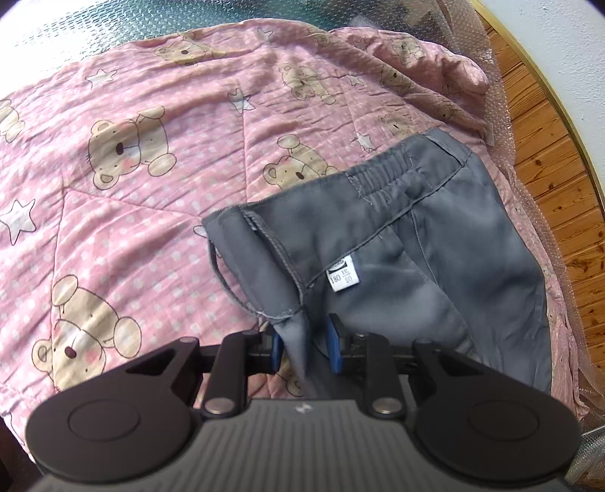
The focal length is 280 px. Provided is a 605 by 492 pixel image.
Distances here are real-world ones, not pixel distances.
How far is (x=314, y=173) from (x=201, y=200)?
0.301 ft

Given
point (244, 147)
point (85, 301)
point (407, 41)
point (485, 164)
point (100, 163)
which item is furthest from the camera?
point (485, 164)

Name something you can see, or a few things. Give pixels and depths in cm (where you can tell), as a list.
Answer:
- elastic waistband (386, 178)
- pink bear-print quilt (151, 189): 14.6 cm
- white size label (344, 273)

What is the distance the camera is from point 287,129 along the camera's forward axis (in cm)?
21.4

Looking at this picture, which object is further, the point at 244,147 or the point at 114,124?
the point at 244,147

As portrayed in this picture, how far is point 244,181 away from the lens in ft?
0.591

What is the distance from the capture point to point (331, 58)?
290 mm

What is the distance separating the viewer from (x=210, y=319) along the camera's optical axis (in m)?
0.142

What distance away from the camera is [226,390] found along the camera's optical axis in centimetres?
6.5

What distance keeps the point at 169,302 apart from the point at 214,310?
0.98 inches

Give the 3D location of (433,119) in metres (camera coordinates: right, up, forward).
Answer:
(0.207, 0.227, 0.384)

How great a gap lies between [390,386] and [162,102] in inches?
8.35

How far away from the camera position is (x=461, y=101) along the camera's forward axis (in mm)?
417

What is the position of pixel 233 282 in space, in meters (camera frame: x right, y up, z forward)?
(-0.041, -0.013, 0.155)

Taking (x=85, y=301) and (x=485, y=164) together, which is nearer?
(x=85, y=301)

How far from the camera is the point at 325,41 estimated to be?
27.2cm

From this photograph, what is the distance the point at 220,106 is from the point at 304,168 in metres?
0.083

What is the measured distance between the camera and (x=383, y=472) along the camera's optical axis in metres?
0.040
